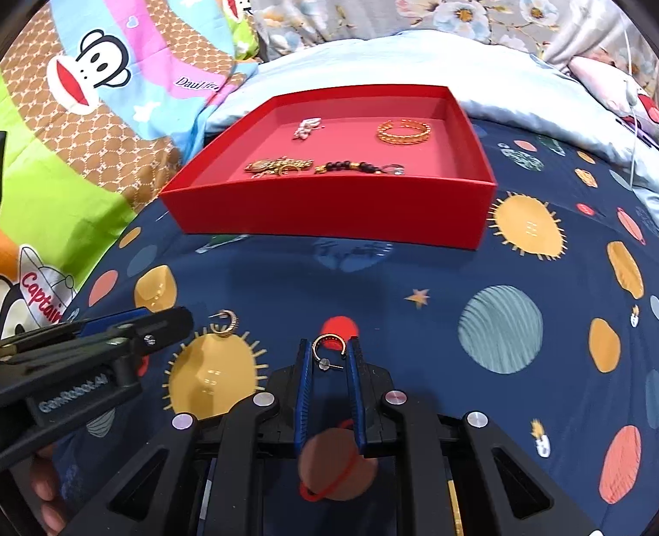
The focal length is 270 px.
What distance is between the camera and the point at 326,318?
142mm

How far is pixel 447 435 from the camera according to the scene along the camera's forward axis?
0.061 metres

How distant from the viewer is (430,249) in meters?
0.154

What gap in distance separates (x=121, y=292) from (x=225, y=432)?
211 millimetres

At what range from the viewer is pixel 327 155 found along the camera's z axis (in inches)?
10.20

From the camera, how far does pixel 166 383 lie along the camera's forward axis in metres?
0.132

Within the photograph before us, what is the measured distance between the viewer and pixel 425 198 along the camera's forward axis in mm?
131

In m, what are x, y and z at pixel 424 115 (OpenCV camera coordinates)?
(0.121, -0.197, 0.289)

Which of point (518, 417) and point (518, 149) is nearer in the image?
point (518, 417)

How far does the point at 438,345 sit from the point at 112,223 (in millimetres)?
389

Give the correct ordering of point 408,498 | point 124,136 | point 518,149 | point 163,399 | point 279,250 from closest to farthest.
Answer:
point 408,498 < point 163,399 < point 279,250 < point 518,149 < point 124,136

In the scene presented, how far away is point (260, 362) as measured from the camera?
0.133 meters

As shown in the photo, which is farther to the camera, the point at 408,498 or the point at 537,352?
the point at 537,352

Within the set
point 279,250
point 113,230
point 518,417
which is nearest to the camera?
point 518,417

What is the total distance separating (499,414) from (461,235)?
0.101 metres

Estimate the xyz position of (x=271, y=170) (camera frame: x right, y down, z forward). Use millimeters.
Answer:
(-58, -98, 254)

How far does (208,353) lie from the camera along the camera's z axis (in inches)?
5.54

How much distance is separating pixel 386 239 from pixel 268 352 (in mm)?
97

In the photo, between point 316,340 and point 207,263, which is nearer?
point 316,340

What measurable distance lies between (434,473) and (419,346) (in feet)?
0.265

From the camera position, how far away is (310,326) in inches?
5.56

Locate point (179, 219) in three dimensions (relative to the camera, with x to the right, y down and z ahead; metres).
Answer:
(-0.130, -0.043, 0.204)

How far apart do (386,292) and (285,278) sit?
0.061 m
